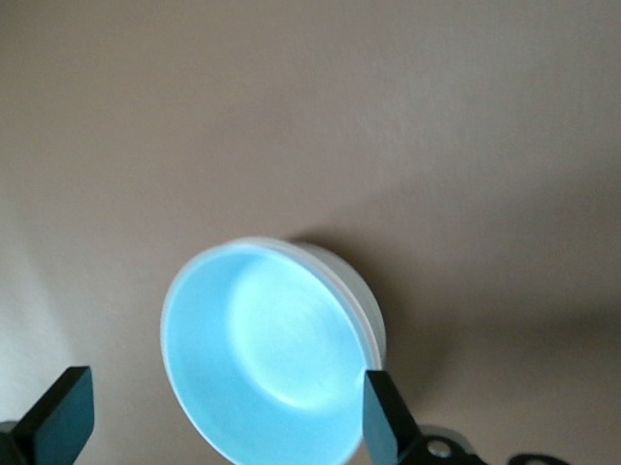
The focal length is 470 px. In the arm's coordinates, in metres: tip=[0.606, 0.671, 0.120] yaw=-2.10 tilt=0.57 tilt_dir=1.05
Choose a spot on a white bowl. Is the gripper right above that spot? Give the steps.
White bowl: at (366, 293)
Where the gripper would land: (356, 294)
Offset right in the image ~ 0.005 m
Offset up in the image ~ 0.001 m
Image right, in the arm's axes = (cos(yaw), sin(yaw)) = (cos(-2.10), sin(-2.10)) = (-0.505, -0.863)
Image up, in the arm's axes = (-sin(yaw), cos(yaw)) = (0.863, -0.505)
Move = offset right * image right + offset up * image up = 0.005 * (-0.505, -0.863) + 0.001 * (0.863, -0.505) = (-0.002, -0.005) m
New position = tip + move = (0.606, 0.671) + (-0.002, -0.005) = (0.604, 0.666) m
Length of the move = sqrt((-0.002)**2 + (-0.005)**2) = 0.005 m
Lined up (within 0.02 m)? 0.005 < 0.02, so yes
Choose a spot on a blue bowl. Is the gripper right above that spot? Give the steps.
Blue bowl: at (269, 372)
Where the gripper would land: (356, 294)
Offset right in the image ~ -0.051 m
Offset up in the image ~ -0.054 m
Image right, in the arm's axes = (cos(yaw), sin(yaw)) = (cos(-2.10), sin(-2.10)) = (-0.505, -0.863)
Image up, in the arm's axes = (-sin(yaw), cos(yaw)) = (0.863, -0.505)
Move = offset right * image right + offset up * image up = -0.051 * (-0.505, -0.863) + (-0.054) * (0.863, -0.505) = (-0.021, 0.071) m
New position = tip + move = (0.606, 0.671) + (-0.021, 0.071) = (0.585, 0.742) m
Length of the move = sqrt((-0.021)**2 + 0.071**2) = 0.074 m
Lined up (within 0.02 m)? 0.074 >= 0.02, so no
